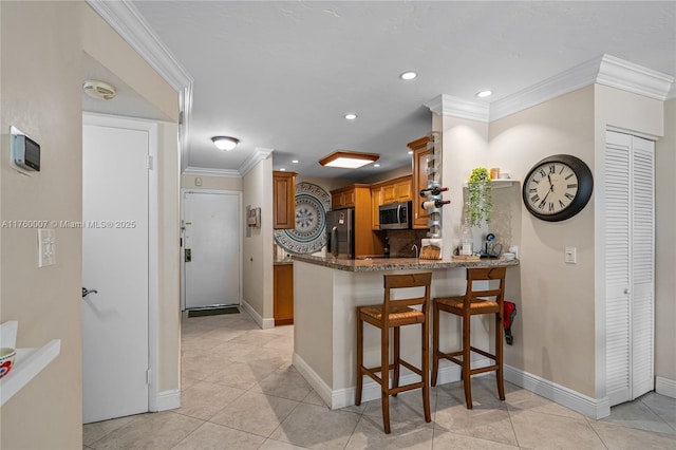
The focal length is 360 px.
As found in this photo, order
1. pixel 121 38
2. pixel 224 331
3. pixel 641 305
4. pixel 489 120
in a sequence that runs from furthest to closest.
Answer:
pixel 224 331 → pixel 489 120 → pixel 641 305 → pixel 121 38

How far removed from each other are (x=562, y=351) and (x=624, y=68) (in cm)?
204

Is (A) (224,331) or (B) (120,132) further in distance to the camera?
(A) (224,331)

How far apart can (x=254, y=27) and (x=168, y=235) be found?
1.50m

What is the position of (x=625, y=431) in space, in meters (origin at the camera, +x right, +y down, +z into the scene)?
(1.80, 1.29, 2.24)

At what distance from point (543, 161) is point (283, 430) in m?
2.67

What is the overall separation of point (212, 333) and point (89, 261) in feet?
8.15

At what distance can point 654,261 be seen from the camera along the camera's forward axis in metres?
2.77

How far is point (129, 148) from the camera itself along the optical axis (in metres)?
2.43

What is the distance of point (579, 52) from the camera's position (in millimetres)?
2270

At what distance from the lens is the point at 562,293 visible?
8.61 ft

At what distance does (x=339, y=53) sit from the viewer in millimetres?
2262

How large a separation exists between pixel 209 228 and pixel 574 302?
520 centimetres

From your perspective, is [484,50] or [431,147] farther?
[431,147]

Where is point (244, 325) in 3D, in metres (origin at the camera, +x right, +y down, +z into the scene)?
(-1.28, 1.38, 4.90)

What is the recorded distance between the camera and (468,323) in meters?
2.56

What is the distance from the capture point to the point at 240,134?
4.03m

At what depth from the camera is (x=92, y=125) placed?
2.34m

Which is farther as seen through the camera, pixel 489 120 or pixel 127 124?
pixel 489 120

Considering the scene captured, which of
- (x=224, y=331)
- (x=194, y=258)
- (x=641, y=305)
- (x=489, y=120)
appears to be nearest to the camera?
(x=641, y=305)

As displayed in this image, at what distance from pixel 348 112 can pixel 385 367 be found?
7.37 feet

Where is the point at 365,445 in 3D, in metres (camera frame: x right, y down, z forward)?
(0.17, 1.30, 2.11)

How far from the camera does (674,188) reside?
2668mm
